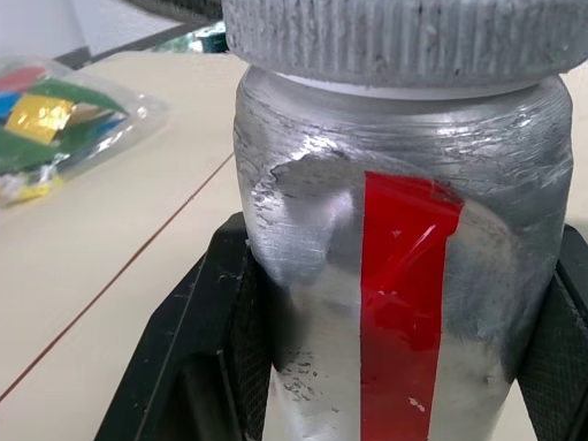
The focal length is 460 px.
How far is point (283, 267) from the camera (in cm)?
6.6
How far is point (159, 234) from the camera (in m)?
0.327
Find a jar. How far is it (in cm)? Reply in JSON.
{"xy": [403, 249], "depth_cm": 5.8}
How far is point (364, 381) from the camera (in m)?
0.069
